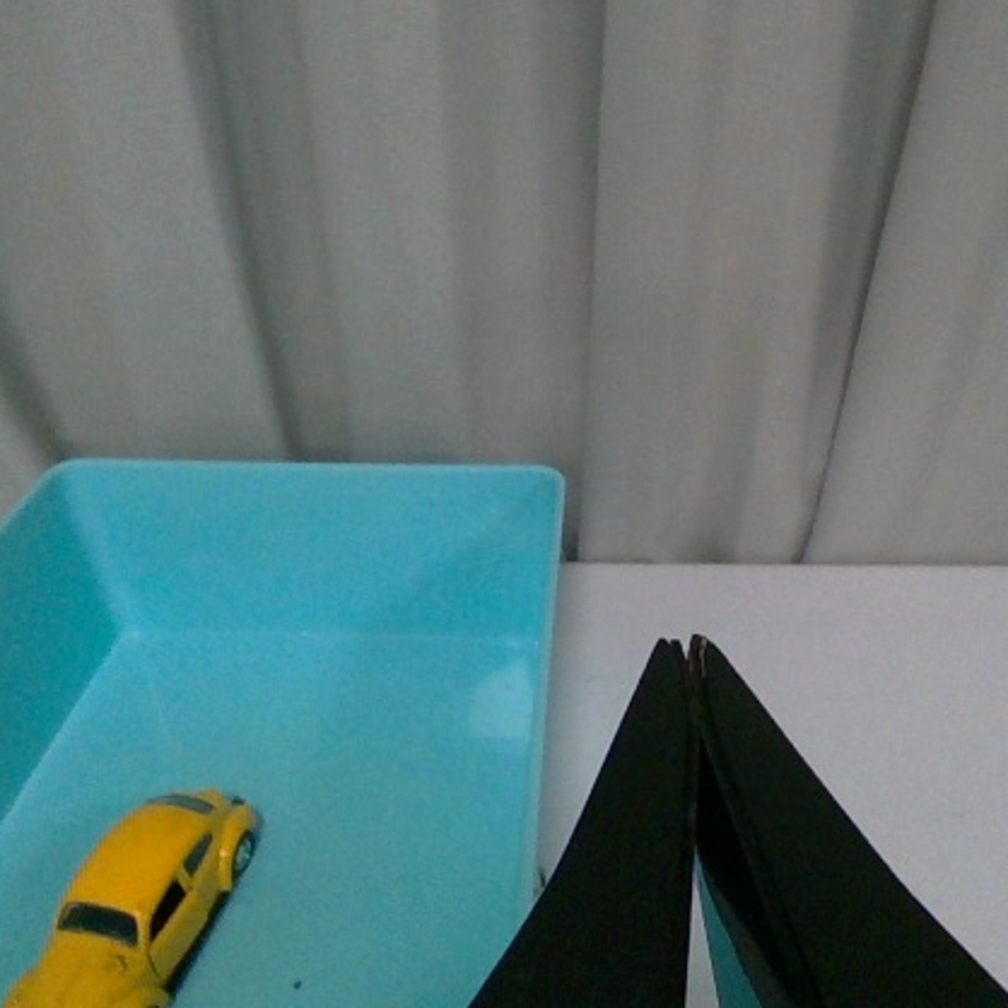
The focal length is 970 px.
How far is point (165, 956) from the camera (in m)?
0.329
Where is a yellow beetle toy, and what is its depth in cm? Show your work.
Location: (136, 907)
Edges: (75, 875), (196, 945)
Apparent size = sqrt((196 - 75)^2 + (945 - 875)^2) = 140 px
Physical size ≈ 5.0 cm
Depth = focal length * physical size / apparent size = 970 * 5.0 / 140 = 34.6 cm
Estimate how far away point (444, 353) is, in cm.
46.9
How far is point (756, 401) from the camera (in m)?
0.485
